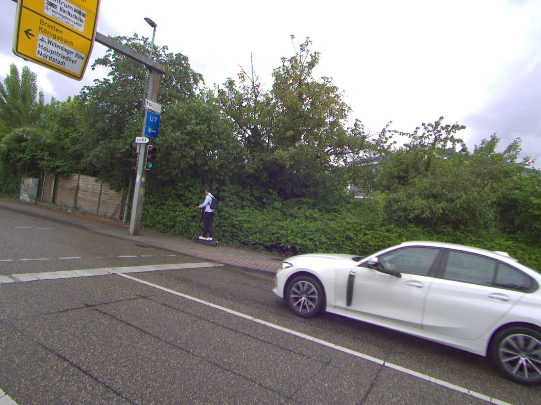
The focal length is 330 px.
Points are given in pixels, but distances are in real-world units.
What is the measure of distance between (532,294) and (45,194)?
22199mm

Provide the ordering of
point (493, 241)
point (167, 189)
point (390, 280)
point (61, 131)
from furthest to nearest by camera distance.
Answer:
point (61, 131) → point (167, 189) → point (493, 241) → point (390, 280)

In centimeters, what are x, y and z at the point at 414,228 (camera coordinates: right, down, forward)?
(513, 91, 1170)

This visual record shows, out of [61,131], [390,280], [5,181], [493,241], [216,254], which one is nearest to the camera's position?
[390,280]

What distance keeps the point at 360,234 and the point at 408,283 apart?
7414 mm

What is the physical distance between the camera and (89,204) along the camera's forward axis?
17.2 meters

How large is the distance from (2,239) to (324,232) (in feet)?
30.4

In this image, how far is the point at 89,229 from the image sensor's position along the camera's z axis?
1295 cm

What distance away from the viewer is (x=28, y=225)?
38.2ft

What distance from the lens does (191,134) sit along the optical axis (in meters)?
11.9

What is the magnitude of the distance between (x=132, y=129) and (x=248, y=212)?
582cm

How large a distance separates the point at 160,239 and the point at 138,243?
1.24 m

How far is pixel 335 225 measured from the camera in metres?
11.9

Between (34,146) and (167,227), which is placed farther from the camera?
(34,146)

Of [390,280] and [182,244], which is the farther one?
[182,244]

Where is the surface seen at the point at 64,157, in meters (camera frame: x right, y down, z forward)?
(-11.34, -2.40, 18.85)

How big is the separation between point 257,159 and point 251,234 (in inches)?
116

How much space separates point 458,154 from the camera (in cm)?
1366

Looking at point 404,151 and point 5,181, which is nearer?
point 404,151

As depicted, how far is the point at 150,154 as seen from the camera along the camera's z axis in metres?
12.5

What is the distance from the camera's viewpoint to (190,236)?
12884 millimetres

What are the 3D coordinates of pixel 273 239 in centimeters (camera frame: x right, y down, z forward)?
(12, 130, 1218)

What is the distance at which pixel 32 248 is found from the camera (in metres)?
7.82
